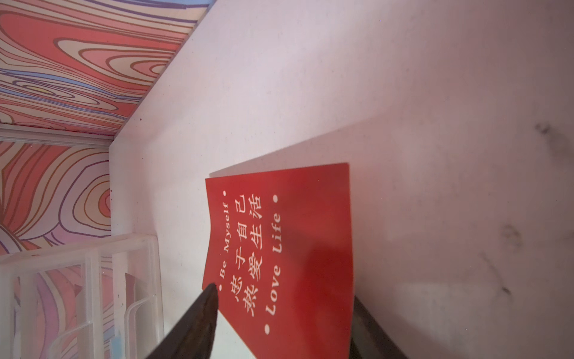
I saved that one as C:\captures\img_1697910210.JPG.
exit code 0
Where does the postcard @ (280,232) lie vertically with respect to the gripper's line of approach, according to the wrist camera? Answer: The postcard @ (280,232) is 0.022 meters up.
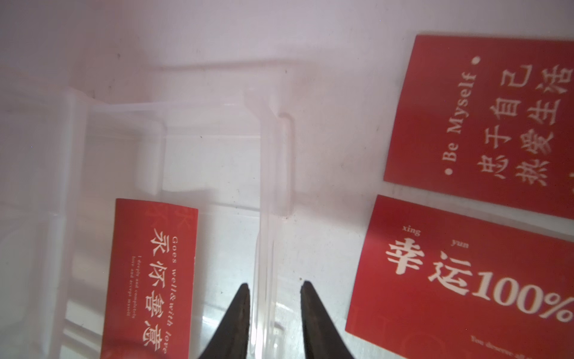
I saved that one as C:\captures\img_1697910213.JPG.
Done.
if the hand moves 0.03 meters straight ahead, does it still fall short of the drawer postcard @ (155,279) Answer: Yes
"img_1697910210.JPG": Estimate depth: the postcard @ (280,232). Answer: 0.099 meters, roughly.
